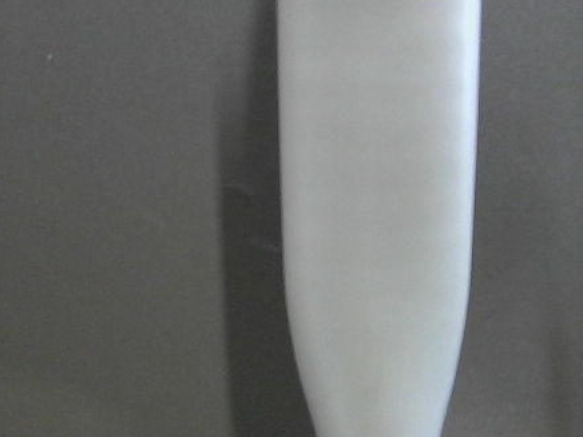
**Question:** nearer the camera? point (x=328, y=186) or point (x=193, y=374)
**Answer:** Point (x=328, y=186)

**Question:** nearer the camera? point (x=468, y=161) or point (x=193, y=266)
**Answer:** Point (x=468, y=161)

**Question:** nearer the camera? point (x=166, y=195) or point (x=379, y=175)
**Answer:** Point (x=379, y=175)

